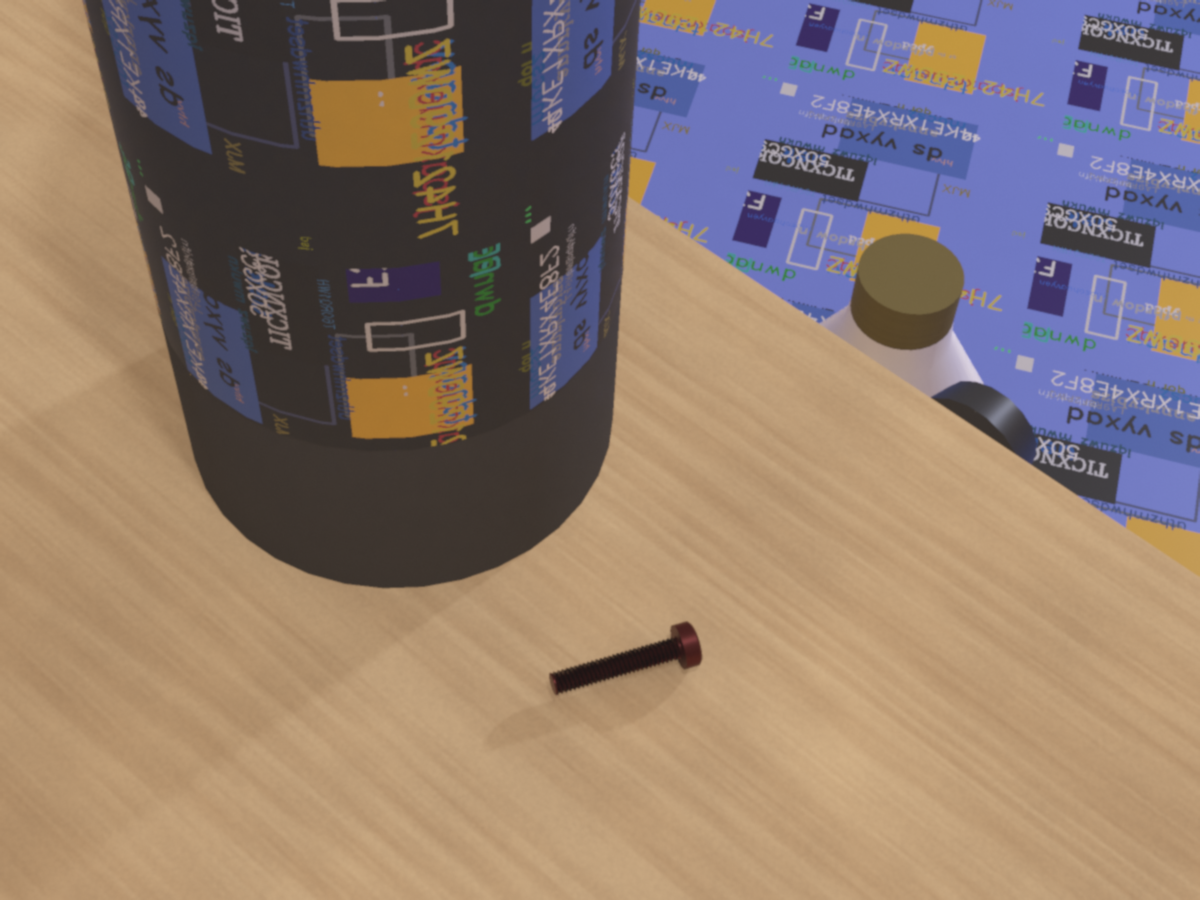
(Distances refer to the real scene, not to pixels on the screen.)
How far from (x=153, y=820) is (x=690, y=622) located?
9.2cm

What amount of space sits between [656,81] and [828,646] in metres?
0.741

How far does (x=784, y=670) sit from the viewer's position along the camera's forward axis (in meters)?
0.313

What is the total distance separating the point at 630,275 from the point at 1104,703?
0.391ft

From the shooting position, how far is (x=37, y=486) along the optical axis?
1.082 feet

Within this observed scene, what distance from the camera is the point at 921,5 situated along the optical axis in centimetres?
106.3

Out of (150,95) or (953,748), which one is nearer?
(150,95)

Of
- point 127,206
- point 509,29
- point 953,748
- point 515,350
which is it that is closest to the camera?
point 509,29

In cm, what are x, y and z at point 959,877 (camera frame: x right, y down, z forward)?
(5.6, 6.6, 29.3)

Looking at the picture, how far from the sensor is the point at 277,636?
31.4 cm

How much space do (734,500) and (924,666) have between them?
45mm

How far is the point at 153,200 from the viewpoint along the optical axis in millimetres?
262

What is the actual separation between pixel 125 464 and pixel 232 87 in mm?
120

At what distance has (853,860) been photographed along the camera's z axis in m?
0.294

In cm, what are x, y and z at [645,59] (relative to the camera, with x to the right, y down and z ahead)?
(2.5, -21.2, 103.0)

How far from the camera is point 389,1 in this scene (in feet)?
0.712

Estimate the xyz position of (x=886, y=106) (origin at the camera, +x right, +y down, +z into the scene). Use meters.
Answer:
(0.154, -0.184, 1.015)

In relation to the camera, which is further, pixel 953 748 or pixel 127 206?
pixel 127 206

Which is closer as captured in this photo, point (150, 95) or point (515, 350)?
point (150, 95)

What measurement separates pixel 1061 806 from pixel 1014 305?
0.661 meters

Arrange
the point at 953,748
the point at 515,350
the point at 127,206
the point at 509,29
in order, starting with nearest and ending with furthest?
the point at 509,29, the point at 515,350, the point at 953,748, the point at 127,206

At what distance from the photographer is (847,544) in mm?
328

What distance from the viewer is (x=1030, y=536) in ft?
1.085
